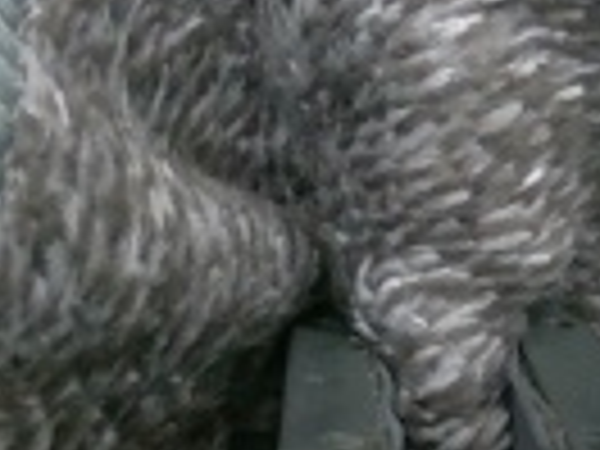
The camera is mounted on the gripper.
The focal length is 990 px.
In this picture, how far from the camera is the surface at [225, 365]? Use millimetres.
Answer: Approximately 86mm.
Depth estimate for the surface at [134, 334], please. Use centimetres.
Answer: Looks like 7.6cm.
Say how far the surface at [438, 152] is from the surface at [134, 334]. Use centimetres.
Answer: ~2.9cm
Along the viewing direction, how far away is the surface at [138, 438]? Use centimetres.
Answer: It's about 8.2cm away.
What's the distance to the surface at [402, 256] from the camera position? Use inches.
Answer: Looks like 3.5in.
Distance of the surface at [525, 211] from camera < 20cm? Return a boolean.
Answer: True
